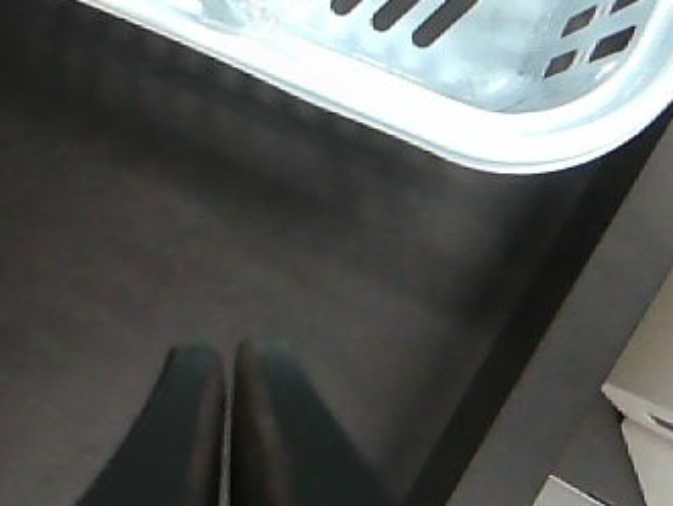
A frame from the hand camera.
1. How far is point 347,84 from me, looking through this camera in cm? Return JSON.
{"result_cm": 26.2}
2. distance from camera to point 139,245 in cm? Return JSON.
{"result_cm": 40.2}
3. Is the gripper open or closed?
Closed, or very nearly so
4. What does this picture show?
A robot gripper's dark fingers point over a dark surface, with part of a pale slotted plastic basket at the top and some pale, box-like objects at the lower right.
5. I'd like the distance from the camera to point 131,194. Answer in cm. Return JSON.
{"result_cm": 40.0}
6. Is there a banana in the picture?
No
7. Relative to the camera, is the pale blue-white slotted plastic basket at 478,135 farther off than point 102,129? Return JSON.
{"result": false}
